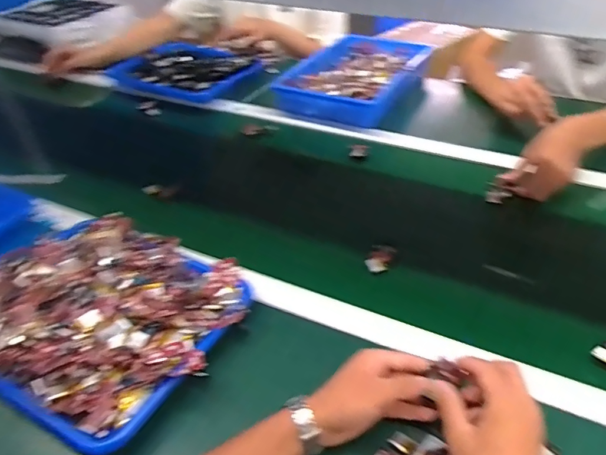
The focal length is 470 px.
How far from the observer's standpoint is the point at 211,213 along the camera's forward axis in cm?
85.7

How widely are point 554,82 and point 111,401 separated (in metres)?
1.043

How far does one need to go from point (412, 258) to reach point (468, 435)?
2.789 ft

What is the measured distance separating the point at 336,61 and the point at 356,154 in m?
0.380

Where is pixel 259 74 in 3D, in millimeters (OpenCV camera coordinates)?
(-94, -357, 1124)

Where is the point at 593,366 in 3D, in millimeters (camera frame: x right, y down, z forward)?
(332, 158, 498)

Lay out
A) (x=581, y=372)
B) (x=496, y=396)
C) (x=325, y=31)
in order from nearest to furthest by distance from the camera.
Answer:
(x=496, y=396), (x=581, y=372), (x=325, y=31)

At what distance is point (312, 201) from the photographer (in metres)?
1.078

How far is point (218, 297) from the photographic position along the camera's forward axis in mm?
604

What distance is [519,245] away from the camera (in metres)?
1.194

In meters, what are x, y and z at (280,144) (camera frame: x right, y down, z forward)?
(-0.041, -0.169, 0.979)

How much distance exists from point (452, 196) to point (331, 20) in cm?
57.8

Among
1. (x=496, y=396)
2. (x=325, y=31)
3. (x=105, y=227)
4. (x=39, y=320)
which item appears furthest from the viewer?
(x=325, y=31)

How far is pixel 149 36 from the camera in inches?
64.58

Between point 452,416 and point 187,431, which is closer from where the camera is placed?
point 452,416

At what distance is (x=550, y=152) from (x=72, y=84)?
126.8cm

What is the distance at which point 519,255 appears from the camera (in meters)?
1.195

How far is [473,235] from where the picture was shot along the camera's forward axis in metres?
1.216

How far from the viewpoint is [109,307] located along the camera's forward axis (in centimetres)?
56.4

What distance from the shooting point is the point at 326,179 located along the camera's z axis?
1.064m

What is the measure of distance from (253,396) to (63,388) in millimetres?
202
